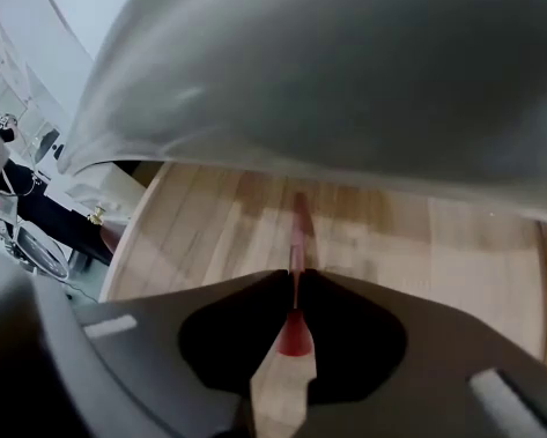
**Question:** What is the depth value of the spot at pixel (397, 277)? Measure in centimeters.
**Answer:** 11.4 cm

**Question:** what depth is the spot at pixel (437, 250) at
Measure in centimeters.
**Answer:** 10.5 cm

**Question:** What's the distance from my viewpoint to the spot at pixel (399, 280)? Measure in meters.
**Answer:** 0.113 m

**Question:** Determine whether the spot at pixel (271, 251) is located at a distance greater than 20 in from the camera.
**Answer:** no

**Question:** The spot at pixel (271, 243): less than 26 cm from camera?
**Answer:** yes

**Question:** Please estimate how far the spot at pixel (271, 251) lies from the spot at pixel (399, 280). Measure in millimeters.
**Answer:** 112 mm

